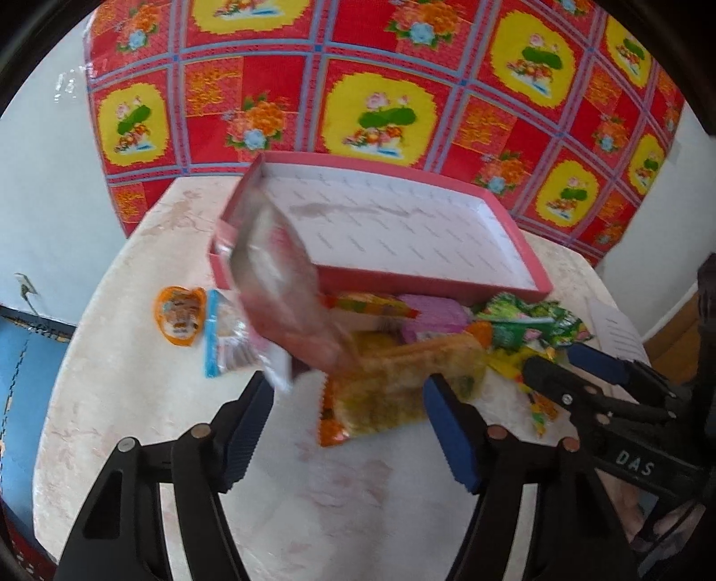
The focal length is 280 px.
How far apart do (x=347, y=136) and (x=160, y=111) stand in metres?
0.218

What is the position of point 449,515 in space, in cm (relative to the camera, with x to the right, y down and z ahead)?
(5.7, 11.8, 11.1)

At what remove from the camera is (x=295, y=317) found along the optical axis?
81 mm

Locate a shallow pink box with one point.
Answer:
(430, 277)

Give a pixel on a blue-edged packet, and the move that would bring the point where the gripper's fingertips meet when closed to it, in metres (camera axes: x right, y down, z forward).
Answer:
[224,335], offset (-0.064, -0.019, 0.003)

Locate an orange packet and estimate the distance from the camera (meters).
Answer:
(181, 315), 0.141 meters

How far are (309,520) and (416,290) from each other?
0.154m

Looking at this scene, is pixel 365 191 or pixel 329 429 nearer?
pixel 329 429

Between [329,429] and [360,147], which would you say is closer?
[329,429]

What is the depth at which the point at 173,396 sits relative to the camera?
4.96 inches

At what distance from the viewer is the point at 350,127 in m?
0.243

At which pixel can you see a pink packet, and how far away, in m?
(287, 286), 0.080 m

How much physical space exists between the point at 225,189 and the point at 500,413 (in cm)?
32.0

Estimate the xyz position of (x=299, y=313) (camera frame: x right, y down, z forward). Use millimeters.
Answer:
(-14, 3, 81)

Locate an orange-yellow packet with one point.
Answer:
[403,380]

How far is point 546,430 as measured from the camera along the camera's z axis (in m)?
0.149

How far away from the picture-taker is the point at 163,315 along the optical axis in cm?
13.8

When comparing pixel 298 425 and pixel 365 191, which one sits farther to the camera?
pixel 365 191

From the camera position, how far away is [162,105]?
18.8 centimetres

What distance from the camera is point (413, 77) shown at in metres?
0.196

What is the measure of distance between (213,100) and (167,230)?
0.147 metres

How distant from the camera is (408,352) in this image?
12.6 cm
